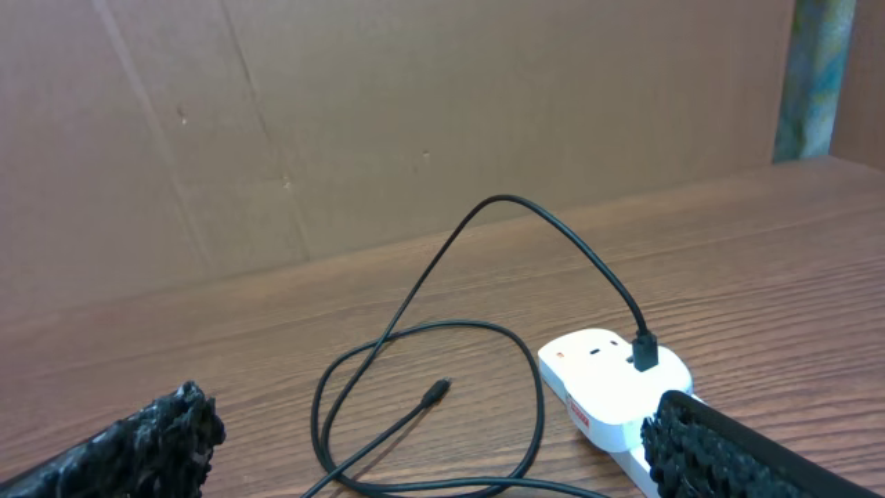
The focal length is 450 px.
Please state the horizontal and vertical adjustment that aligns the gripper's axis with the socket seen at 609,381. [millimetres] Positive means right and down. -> (98, 108)
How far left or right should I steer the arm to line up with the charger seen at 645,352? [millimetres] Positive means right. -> 116
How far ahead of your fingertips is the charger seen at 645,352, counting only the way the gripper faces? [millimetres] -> 135
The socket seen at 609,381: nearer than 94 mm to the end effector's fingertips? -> No
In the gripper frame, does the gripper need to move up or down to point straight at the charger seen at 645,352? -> down
